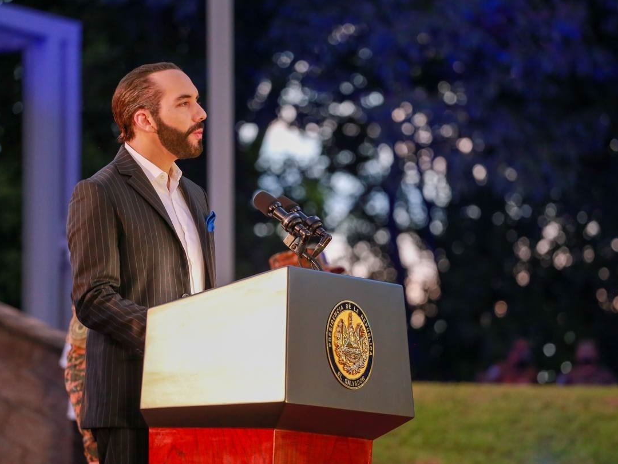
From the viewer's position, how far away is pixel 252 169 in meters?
27.5

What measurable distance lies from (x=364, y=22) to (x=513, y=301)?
21.2 feet

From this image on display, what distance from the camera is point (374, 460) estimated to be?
14267mm

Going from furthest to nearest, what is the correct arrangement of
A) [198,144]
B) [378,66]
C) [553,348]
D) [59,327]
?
1. [553,348]
2. [378,66]
3. [59,327]
4. [198,144]

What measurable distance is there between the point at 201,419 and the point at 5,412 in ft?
27.4

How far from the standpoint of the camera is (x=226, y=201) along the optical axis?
45.6 feet

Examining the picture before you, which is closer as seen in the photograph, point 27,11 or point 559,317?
point 27,11

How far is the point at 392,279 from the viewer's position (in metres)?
30.6

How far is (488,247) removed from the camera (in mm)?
28766

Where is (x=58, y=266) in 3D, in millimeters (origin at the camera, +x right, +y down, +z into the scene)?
(-1942, 268, 16141)

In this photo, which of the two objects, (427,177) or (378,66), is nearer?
(378,66)

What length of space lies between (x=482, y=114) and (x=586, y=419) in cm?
909

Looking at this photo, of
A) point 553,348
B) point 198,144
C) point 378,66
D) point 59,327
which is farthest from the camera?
point 553,348

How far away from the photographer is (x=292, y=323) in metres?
3.82

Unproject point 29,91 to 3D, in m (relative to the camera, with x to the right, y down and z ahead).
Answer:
(-2.23, -1.12, 16.62)

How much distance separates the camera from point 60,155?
16.6 meters

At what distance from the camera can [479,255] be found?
29.0 meters

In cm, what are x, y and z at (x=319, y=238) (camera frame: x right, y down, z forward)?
(2, 1, 459)

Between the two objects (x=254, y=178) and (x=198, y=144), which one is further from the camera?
(x=254, y=178)

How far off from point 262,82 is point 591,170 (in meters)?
4.47

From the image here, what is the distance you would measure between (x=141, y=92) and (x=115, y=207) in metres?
0.34

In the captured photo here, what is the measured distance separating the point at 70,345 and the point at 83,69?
52.3ft

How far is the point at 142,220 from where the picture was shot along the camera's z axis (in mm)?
4574
